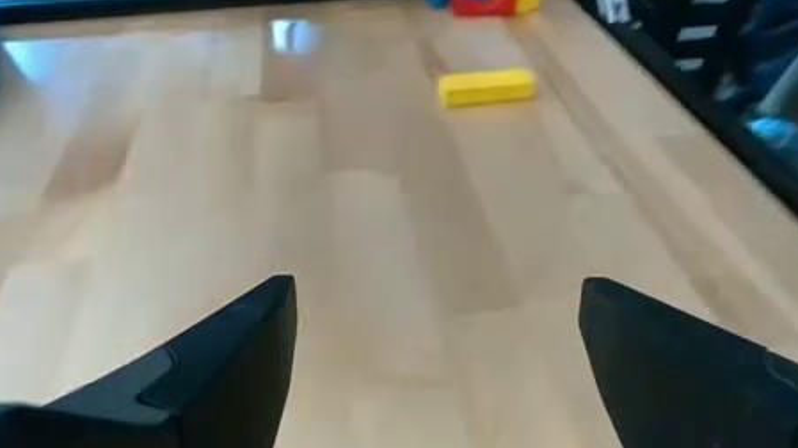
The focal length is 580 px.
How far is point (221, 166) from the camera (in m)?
0.398
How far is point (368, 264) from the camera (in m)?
0.326
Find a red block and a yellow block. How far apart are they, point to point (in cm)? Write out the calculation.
Red block: at (468, 6), depth ≈ 57.7 cm
Yellow block: at (500, 86), depth ≈ 44.8 cm
Difference across the image ≈ 10.8 cm
Depth difference = 57.7 - 44.8 = 12.9 cm
Total distance = sqrt(difference across the image^2 + depth difference^2) = sqrt(10.8^2 + 12.9^2) = 16.8 cm
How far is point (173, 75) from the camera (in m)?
0.497
